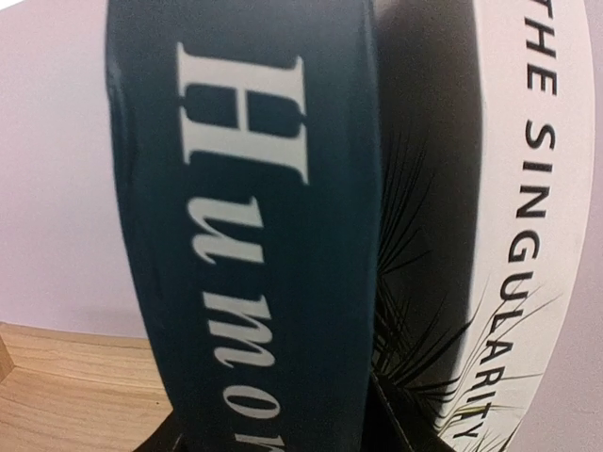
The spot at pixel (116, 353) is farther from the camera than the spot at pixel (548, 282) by 18.2 centimeters.
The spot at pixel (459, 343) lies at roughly 6.5 centimeters from the camera.
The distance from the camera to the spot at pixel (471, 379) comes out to 6.9 centimeters.
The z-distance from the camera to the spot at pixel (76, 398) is 22.3 centimeters.
